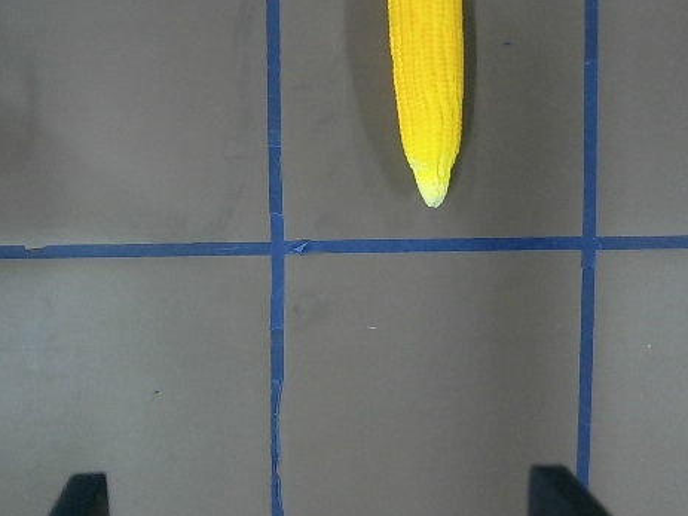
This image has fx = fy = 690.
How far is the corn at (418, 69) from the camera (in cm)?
46.6
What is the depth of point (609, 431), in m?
0.537
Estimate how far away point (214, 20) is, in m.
0.511
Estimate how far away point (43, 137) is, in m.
0.515
